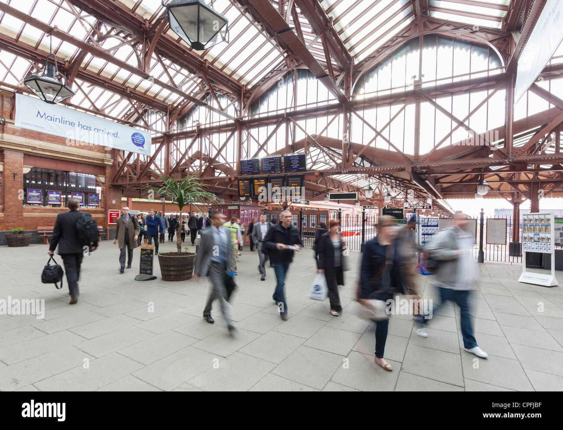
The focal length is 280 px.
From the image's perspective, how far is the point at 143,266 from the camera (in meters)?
6.85

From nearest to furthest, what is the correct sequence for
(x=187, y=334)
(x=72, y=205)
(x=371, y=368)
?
(x=371, y=368), (x=187, y=334), (x=72, y=205)

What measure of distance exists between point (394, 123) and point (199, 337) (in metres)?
10.9

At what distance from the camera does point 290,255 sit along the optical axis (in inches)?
181

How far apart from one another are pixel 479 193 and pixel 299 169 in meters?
7.38

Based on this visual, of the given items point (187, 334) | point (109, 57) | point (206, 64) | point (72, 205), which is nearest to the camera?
point (187, 334)

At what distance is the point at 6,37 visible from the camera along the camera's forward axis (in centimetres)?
1088

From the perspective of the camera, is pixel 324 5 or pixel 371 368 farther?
pixel 324 5

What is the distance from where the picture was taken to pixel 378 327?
293cm

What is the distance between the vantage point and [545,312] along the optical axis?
4906 millimetres

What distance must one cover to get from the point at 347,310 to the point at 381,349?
191cm

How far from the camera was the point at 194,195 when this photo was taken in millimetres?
6965

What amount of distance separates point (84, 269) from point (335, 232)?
24.0ft

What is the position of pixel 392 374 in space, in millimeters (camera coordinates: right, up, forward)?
(1136, -1629, 2861)

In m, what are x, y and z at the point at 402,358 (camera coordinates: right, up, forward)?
(1.39, -1.64, 3.21)

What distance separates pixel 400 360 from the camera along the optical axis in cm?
316

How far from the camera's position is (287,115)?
43.3 ft

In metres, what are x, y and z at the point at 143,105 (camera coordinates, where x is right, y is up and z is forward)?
(-8.89, 7.01, 17.98)

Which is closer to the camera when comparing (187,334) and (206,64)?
(187,334)

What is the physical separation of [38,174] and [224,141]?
373 inches

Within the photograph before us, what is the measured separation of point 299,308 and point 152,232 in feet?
21.1

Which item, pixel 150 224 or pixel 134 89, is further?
pixel 134 89

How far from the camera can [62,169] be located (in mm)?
15094
